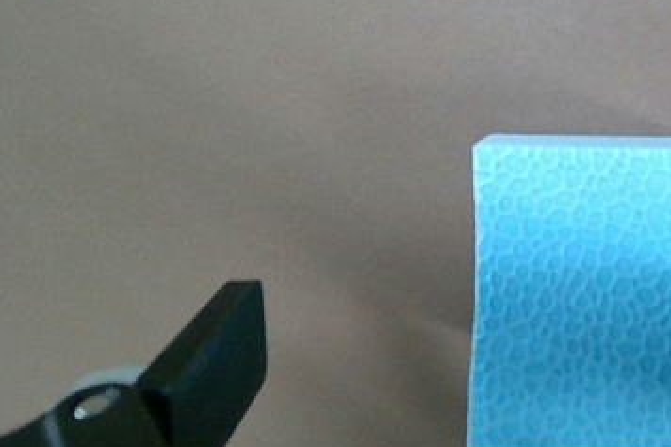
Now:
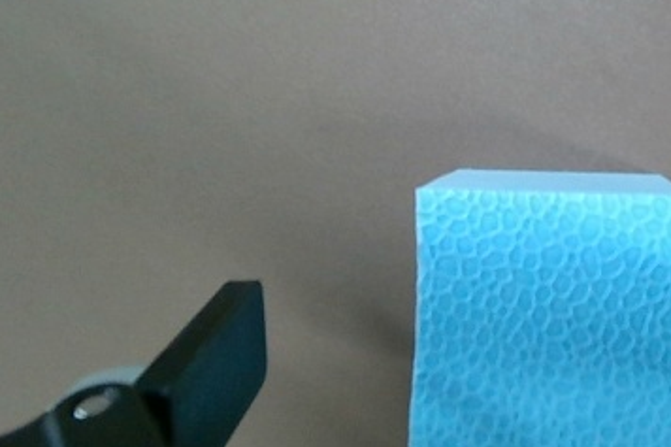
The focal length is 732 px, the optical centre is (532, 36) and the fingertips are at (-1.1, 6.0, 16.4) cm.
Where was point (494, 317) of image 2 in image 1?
[557, 279]
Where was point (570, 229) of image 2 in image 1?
[636, 185]
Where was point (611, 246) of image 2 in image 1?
out of view
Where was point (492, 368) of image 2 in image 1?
[555, 332]
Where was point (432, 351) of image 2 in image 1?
[492, 315]
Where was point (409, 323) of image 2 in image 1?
[467, 287]
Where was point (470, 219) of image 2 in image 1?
[531, 177]
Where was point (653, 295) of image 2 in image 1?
out of view
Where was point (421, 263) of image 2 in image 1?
[479, 223]
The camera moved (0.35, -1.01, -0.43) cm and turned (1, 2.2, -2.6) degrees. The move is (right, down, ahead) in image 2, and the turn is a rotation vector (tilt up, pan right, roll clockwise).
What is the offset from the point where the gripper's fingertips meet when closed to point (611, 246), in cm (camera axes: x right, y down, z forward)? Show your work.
In image 1: out of view, so can't triangulate
Depth ≈ 15.5 cm
Right of the camera = (x − centre x) × depth ÷ focal length = (611 − 532) × 15.5 ÷ 732 = 1.7 cm
Down from the camera = (y − centre y) × depth ÷ focal length = (246 − 36) × 15.5 ÷ 732 = 4.4 cm
From the fingertips = (right, down, depth) − fingertips = (1.7, 4.4, 15.5) − (-1.1, 6.0, 16.4) = (2.8, -1.6, -0.9) cm
Between the fingers? maybe
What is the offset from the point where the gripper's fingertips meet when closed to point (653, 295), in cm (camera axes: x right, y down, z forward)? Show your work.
In image 1: out of view, so can't triangulate
Depth ≈ 15.3 cm
Right of the camera = (x − centre x) × depth ÷ focal length = (653 − 532) × 15.3 ÷ 732 = 2.5 cm
Down from the camera = (y − centre y) × depth ÷ focal length = (295 − 36) × 15.3 ÷ 732 = 5.4 cm
From the fingertips = (right, down, depth) − fingertips = (2.5, 5.4, 15.3) − (-1.1, 6.0, 16.4) = (3.6, -0.6, -1.1) cm
Between the fingers? maybe
